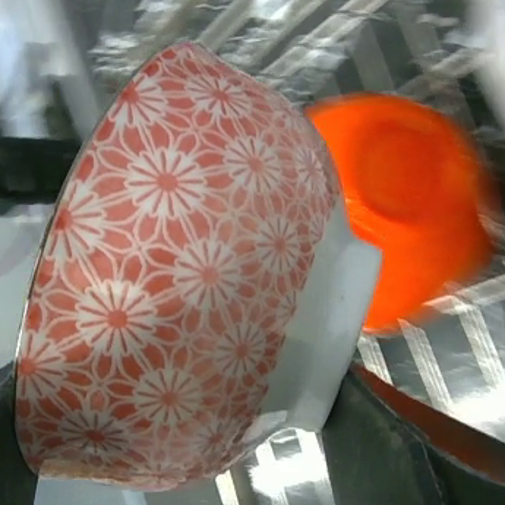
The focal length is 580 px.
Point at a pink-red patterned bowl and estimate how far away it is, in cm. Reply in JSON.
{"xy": [204, 277], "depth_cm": 10.1}
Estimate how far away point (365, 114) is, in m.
0.239
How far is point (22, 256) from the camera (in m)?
0.673
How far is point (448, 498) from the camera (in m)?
0.075
